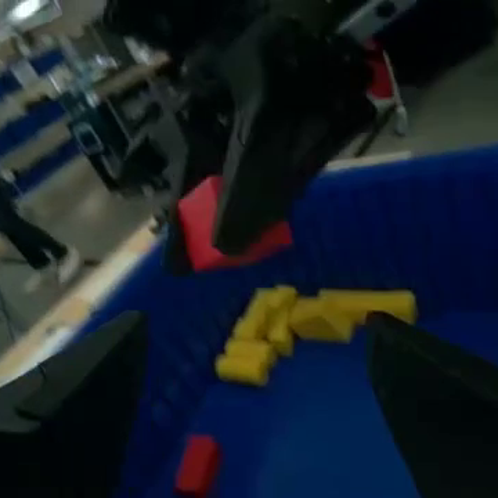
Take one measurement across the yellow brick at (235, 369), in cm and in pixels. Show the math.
Actual span ≈ 6.6 cm
Edges: (217, 367), (267, 373)
Span in pixels = √((267 - 217)² + (373 - 367)²) = 50 px
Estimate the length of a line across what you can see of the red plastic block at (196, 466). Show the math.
Actual span ≈ 3.8 cm
Edges: (182, 462), (216, 472)
Span in pixels = √((216 - 182)² + (472 - 462)²) = 35 px
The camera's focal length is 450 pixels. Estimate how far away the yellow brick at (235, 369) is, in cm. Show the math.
Distance from the camera = focal length × actual span / span in pixels = 450 × 6.6 / 50 = 59.4 cm
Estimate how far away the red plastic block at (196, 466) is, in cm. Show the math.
Distance from the camera = focal length × actual span / span in pixels = 450 × 3.8 / 35 = 48.9 cm
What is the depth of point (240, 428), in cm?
52.5
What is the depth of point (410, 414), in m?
0.09
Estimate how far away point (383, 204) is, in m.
0.47
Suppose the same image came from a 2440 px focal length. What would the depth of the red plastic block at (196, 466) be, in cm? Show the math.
Distance from the camera = focal length × actual span / span in pixels = 2440 × 3.8 / 35 = 264.9 cm
